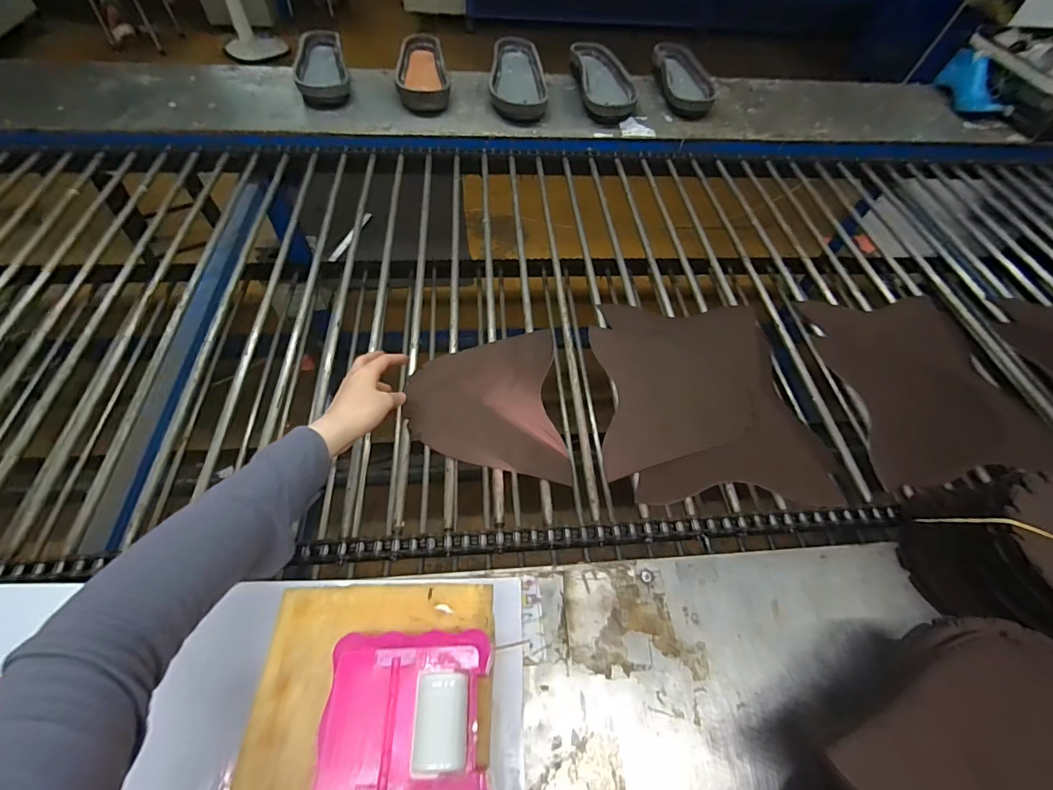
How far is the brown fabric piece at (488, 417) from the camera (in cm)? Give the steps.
Opposite edges: (407, 381), (573, 483)
True size ≈ 26.0 cm
Apparent size = √((573 - 407)² + (483 - 381)²) = 195 px
Focal length ≈ 460 px
Depth = focal length · true size / apparent size = 460 · 26.0 / 195 = 61.3 cm
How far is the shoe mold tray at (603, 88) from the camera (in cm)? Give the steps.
Opposite edges: (588, 42), (617, 124)
True size ≈ 20.2 cm
Apparent size = √((617 - 588)² + (124 - 42)²) = 87 px
Depth = focal length · true size / apparent size = 460 · 20.2 / 87 = 106.8 cm
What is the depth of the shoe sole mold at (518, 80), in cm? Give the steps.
Opposite edges: (517, 36), (517, 123)
True size ≈ 19.9 cm
Apparent size = 123 - 36 = 87 px
Depth = focal length · true size / apparent size = 460 · 19.9 / 87 = 105.2 cm
